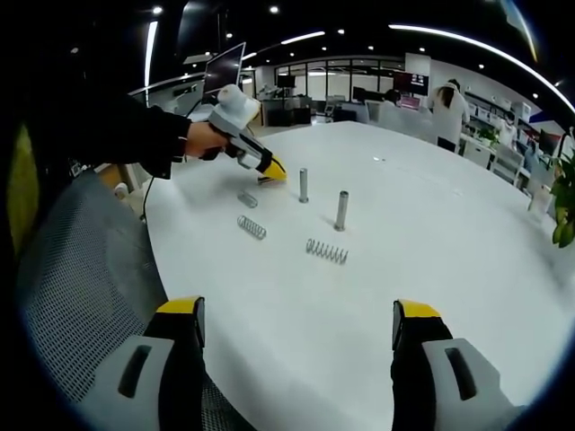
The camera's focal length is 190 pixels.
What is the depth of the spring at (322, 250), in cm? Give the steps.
Actual size ≈ 5.3 cm
Opposite edges: (306, 245), (346, 258)
Apparent size = √((346 - 306)² + (258 - 245)²) = 42 px
Distance from the camera = focal length · actual size / apparent size = 190 · 5.3 / 42 = 24.0 cm
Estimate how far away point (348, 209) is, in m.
0.31
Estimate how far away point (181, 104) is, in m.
4.32
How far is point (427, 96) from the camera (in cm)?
191.5
